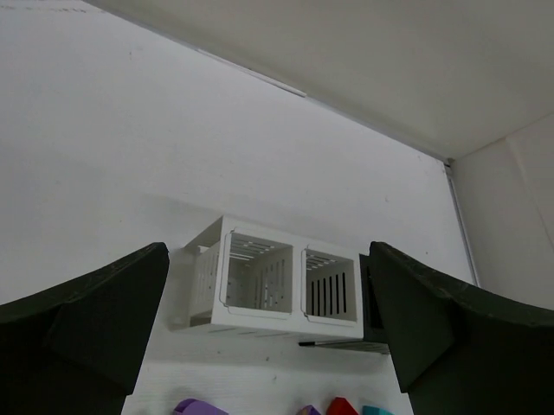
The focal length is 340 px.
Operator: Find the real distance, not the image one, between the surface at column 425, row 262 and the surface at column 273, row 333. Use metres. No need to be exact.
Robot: 0.48m
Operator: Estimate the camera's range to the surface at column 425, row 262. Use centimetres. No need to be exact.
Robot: 72cm
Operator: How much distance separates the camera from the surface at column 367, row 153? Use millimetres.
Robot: 747mm
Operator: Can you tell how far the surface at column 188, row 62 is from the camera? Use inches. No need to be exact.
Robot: 22in
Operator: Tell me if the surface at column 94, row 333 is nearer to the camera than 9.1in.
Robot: yes
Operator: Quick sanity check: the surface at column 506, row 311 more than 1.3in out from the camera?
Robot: yes
